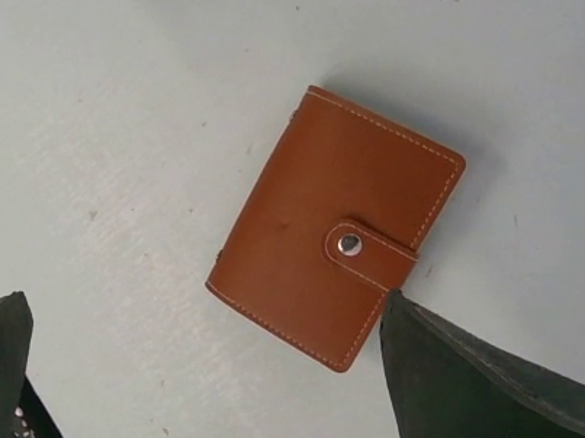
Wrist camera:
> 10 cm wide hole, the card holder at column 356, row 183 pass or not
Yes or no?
Yes
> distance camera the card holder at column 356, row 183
26.3 cm
